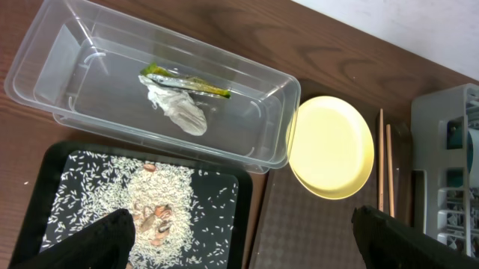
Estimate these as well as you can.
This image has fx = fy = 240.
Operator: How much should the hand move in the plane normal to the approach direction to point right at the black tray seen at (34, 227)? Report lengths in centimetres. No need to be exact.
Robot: Left by 26 cm and down by 16 cm
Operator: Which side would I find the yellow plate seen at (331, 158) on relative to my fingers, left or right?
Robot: Right
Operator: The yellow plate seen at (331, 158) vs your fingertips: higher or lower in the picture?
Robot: Higher
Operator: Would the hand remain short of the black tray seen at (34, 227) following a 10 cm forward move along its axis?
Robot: Yes
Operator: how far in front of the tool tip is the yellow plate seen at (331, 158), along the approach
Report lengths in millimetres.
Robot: 316 mm
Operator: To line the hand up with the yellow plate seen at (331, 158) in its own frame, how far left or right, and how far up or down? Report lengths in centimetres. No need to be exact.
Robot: Right by 17 cm and down by 17 cm
